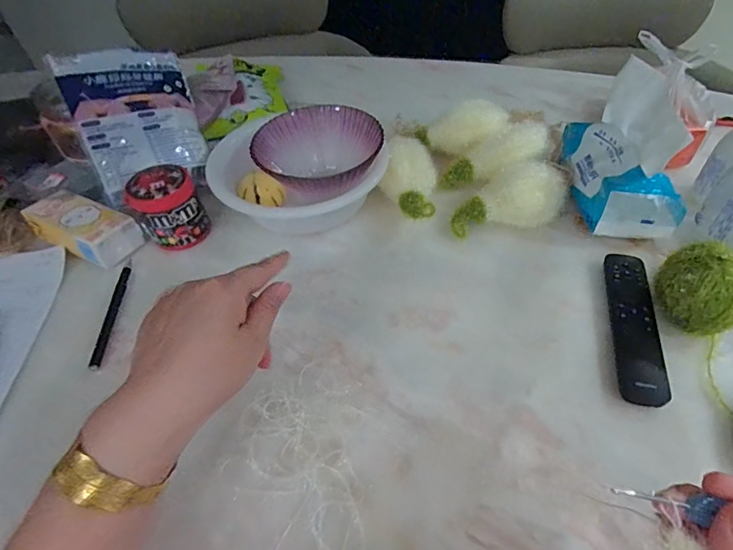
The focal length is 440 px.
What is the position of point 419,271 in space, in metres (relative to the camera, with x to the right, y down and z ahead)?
(0.059, -0.004, 0.481)

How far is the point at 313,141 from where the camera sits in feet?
1.86

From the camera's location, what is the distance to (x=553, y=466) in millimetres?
335

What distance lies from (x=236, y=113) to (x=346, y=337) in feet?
1.34

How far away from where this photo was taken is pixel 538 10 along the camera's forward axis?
1005mm

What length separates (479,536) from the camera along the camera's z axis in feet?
1.02

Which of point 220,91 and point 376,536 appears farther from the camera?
point 220,91

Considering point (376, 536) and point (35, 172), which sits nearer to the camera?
point (376, 536)

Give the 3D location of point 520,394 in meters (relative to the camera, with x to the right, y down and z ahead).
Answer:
(0.136, 0.104, 0.377)

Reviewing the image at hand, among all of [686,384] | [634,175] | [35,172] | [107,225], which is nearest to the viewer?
[686,384]

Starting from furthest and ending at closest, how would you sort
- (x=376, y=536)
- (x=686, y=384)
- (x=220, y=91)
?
1. (x=220, y=91)
2. (x=686, y=384)
3. (x=376, y=536)

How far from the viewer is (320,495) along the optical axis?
0.33 meters

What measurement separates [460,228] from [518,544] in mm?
314

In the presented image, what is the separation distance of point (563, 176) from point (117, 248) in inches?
19.84

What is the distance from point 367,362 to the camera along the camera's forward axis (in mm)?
411

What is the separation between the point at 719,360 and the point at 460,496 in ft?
0.89

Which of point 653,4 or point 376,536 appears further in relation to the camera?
point 653,4

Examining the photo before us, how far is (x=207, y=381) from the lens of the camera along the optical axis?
27.0 cm

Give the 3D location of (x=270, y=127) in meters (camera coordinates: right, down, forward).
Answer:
(-0.114, -0.178, 0.545)

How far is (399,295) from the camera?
18.21 inches

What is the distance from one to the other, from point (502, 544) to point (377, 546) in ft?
0.29

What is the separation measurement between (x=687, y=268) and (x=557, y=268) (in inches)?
4.74

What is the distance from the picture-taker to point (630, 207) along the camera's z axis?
0.45 metres
